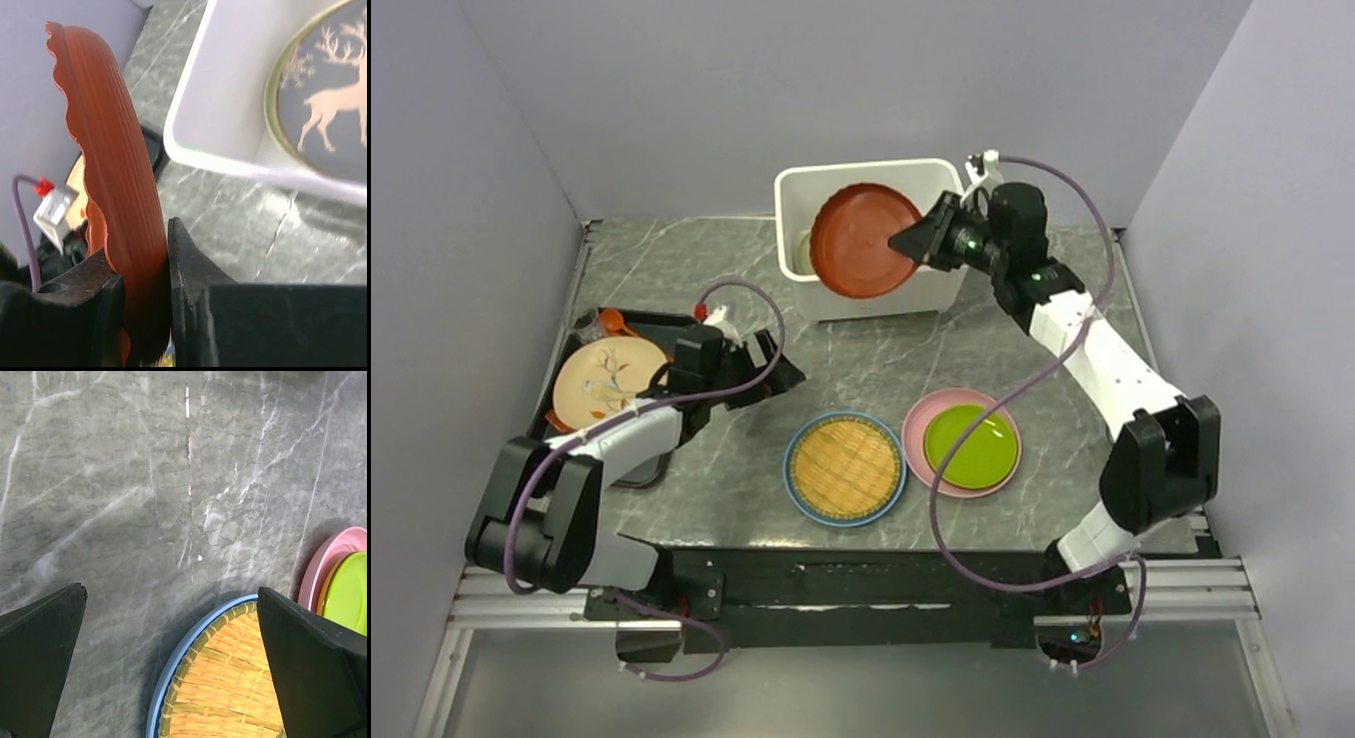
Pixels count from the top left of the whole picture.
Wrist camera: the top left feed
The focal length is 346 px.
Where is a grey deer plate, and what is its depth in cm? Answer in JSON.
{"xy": [363, 95], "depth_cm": 35.0}
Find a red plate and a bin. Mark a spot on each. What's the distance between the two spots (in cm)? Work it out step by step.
Red plate: pixel (113, 175), depth ≈ 10.1 cm
Bin: pixel (218, 87), depth ≈ 39.0 cm
Difference in the image plane ≈ 12.7 cm
Depth difference = 39.0 - 10.1 = 28.9 cm
Distance = √(difference in the image plane² + depth difference²) = √(12.7² + 28.9²) = 31.6 cm
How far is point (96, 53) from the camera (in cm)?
10.9
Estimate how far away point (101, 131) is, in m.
0.101
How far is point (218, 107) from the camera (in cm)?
39.3
